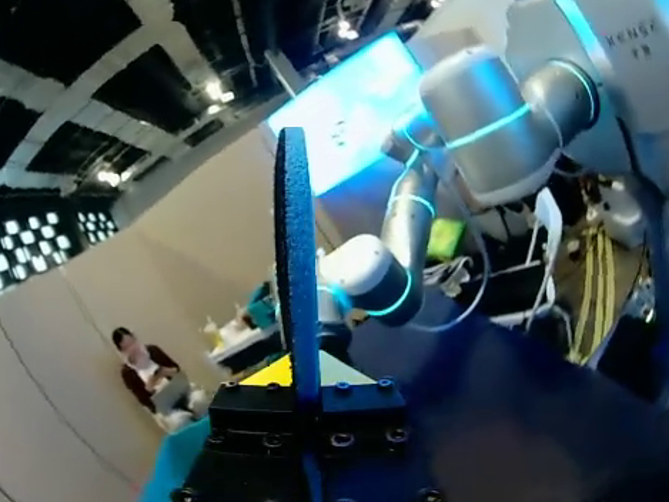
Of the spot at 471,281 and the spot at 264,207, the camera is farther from the spot at 264,207.
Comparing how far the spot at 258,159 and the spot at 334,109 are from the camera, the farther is the spot at 258,159.
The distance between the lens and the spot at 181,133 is 5.89 m.
